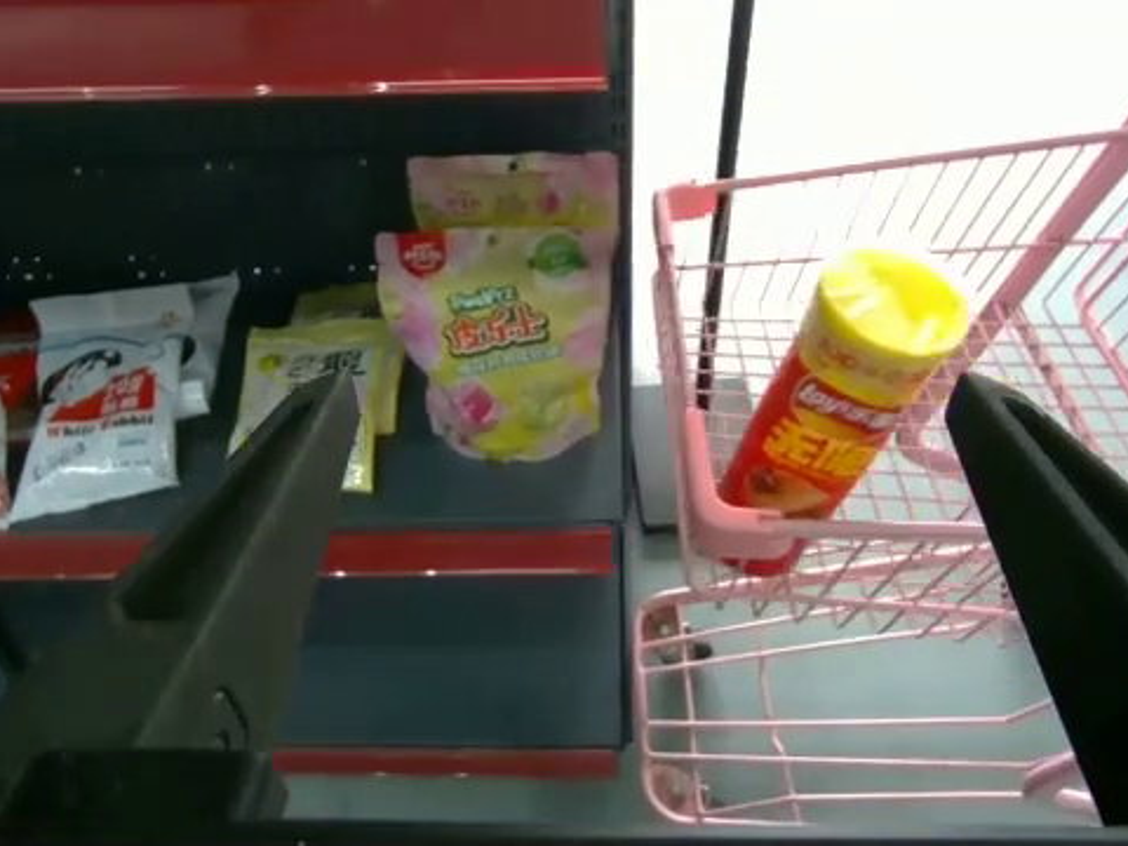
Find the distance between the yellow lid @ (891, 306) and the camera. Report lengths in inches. 13.0 in.
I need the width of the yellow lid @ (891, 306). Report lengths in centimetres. 6.2 cm.
